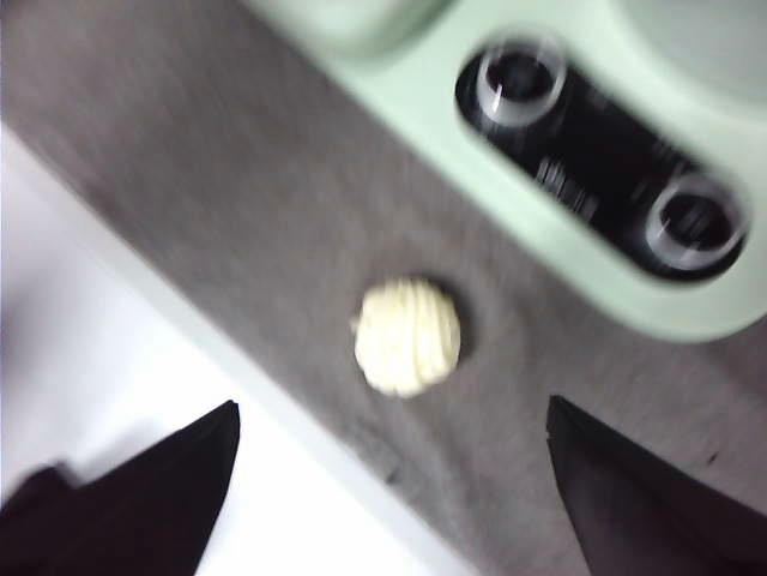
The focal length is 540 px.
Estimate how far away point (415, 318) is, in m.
0.257
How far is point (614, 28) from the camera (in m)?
0.218
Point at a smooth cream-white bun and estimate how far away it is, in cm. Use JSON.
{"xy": [409, 329], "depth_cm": 25.6}
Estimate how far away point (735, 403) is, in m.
0.265
